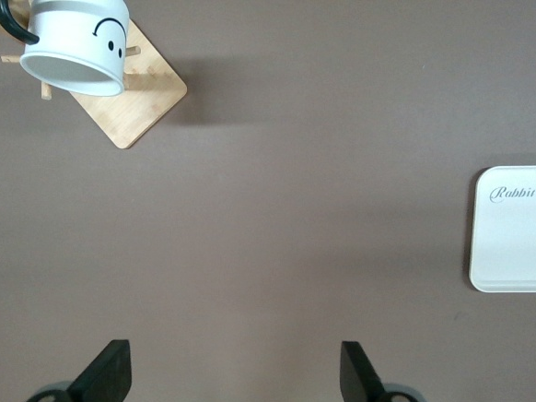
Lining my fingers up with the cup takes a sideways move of 0.158m to the left.
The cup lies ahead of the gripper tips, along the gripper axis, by 0.178m.
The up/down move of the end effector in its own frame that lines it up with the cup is 0.217m up.
